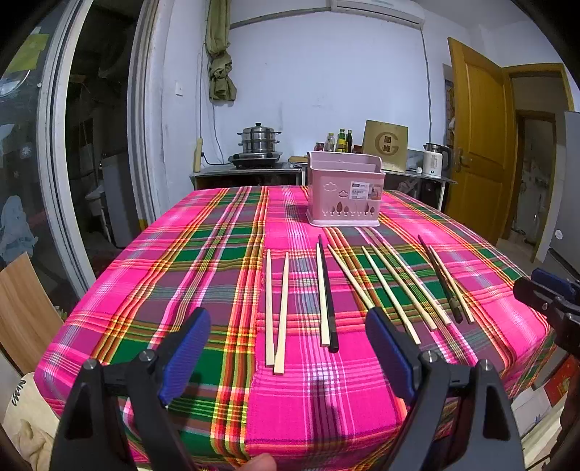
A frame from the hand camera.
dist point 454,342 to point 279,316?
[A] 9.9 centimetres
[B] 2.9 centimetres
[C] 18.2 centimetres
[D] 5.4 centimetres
[C]
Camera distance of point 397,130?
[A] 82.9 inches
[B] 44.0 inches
[B]
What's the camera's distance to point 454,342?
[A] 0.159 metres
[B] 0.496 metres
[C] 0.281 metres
[A]
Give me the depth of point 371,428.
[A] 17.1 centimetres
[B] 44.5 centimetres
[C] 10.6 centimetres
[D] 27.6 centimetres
[C]
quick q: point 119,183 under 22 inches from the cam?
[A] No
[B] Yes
[A]
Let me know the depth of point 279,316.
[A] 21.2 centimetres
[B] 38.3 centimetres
[A]
